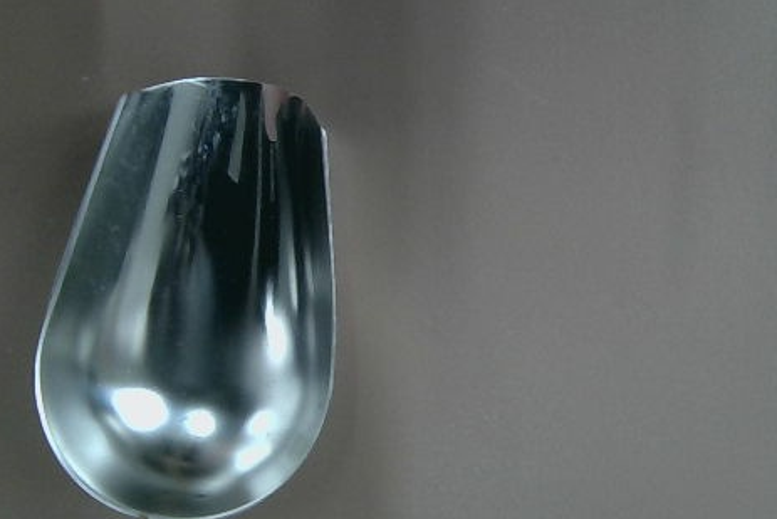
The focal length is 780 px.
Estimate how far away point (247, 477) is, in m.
0.26
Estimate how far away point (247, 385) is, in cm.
26.4
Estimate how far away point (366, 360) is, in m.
0.29
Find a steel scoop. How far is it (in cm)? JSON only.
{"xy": [187, 351], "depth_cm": 26.2}
